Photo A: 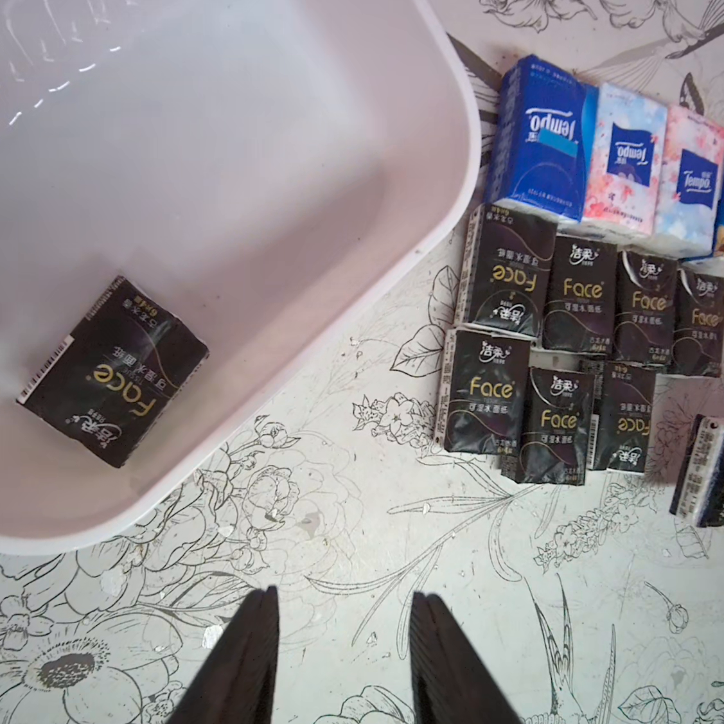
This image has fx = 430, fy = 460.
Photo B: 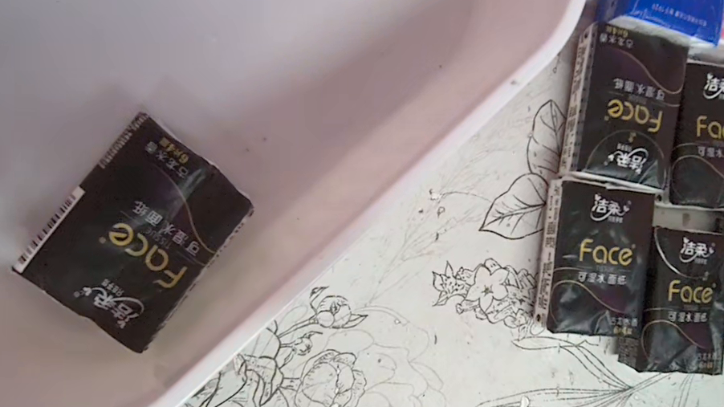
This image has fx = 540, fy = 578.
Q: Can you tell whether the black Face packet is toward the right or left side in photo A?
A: right
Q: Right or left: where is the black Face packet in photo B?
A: right
